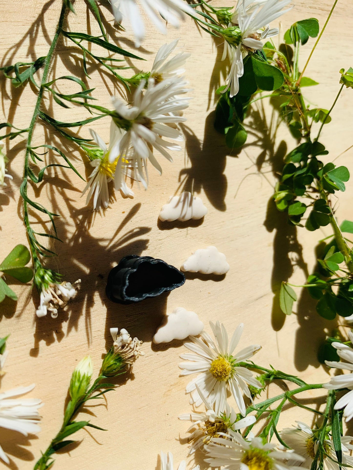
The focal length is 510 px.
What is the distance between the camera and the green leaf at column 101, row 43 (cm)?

Depth: 15cm.

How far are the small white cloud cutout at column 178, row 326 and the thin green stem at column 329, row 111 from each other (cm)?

It comes to 8cm.

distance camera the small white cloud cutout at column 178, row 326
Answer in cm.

Looks like 16cm.

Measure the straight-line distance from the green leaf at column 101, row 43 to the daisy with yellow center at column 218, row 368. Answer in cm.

Estimated: 11cm.

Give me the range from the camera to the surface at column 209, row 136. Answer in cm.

17cm from the camera.

